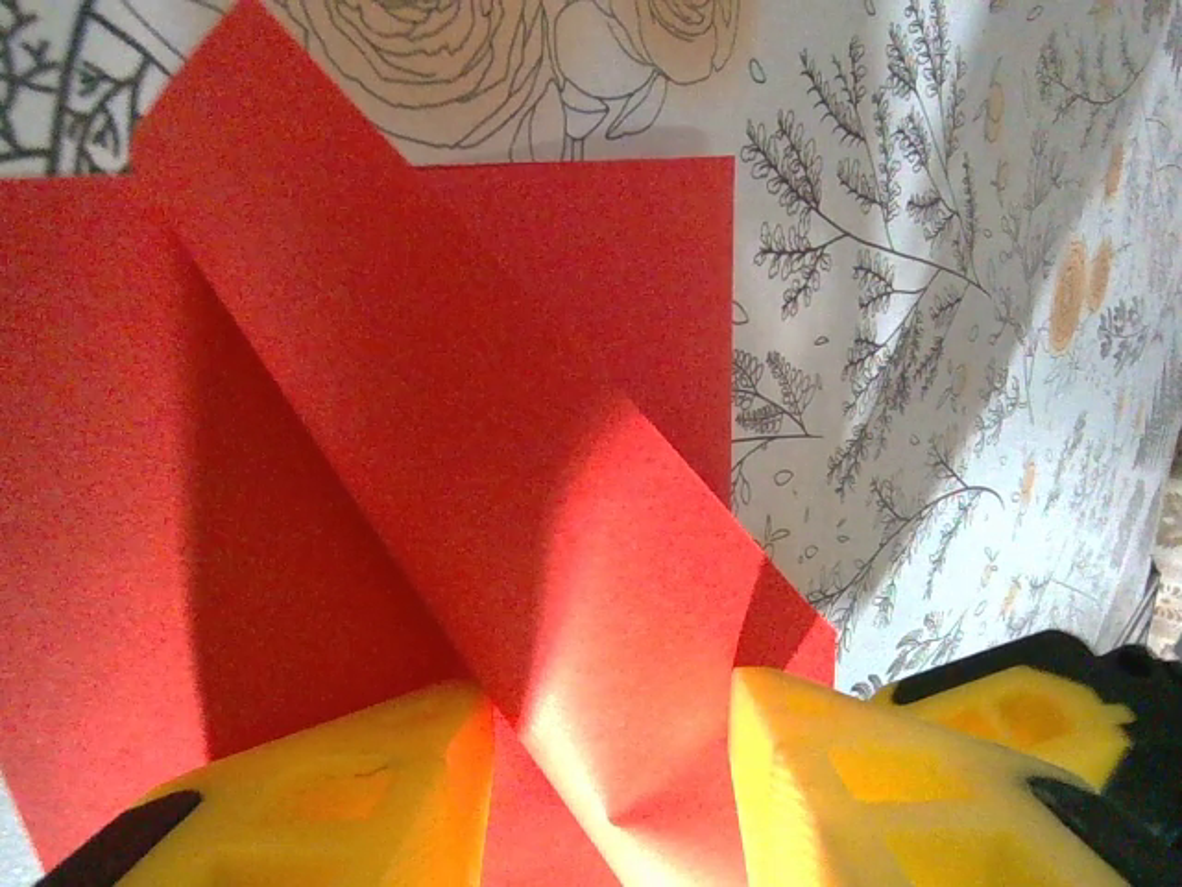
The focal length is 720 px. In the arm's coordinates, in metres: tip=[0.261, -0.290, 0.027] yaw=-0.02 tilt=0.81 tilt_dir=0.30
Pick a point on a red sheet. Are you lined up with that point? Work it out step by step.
Red sheet: at (466, 331)
Going straight down, the gripper lands at: (611, 708)
Offset right in the picture: about -0.018 m
Offset up in the picture: about 0.050 m
Picture right, in the arm's axes = (cos(yaw), sin(yaw)) = (cos(-0.02), sin(-0.02)) = (1.000, -0.020)
Picture up, in the arm's axes = (-sin(yaw), cos(yaw)) = (0.020, 1.000)
Move = offset right * picture right + offset up * picture up = -0.018 * (1.000, -0.020) + 0.050 * (0.020, 1.000) = (-0.017, 0.050) m
Target = tip + move = (0.261, -0.290) + (-0.017, 0.050) = (0.244, -0.240) m
Distance to move = sqrt((-0.017)^2 + 0.050^2) = 0.053 m
Lined up (within 0.02 m)? 0.053 >= 0.02, so no
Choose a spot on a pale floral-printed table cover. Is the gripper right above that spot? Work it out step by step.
Pale floral-printed table cover: at (957, 374)
Going straight down, the gripper lands at: (611, 708)
Offset right in the picture: about 0.145 m
Offset up in the picture: about 0.029 m
Picture right, in the arm's axes = (cos(yaw), sin(yaw)) = (cos(-0.02), sin(-0.02)) = (1.000, -0.020)
Picture up, in the arm's axes = (-sin(yaw), cos(yaw)) = (0.020, 1.000)
Move = offset right * picture right + offset up * picture up = 0.145 * (1.000, -0.020) + 0.029 * (0.020, 1.000) = (0.146, 0.026) m
Target = tip + move = (0.261, -0.290) + (0.146, 0.026) = (0.407, -0.264) m
Distance to move = sqrt(0.146^2 + 0.026^2) = 0.148 m
Lined up (within 0.02 m)? 0.148 >= 0.02, so no
